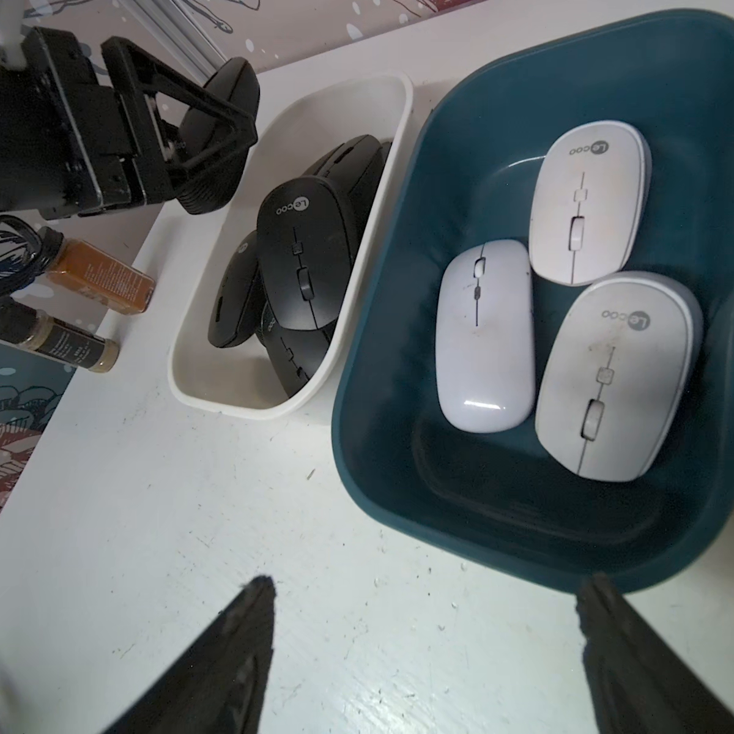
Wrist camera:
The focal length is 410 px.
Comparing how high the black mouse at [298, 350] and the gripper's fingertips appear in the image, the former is higher.
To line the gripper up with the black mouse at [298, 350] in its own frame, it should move 83 millimeters left and 21 millimeters down.
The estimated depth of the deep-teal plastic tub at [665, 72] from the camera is 202 millimeters.
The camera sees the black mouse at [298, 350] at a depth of 259 millimeters.
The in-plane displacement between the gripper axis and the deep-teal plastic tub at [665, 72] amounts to 115 millimeters right and 117 millimeters up.
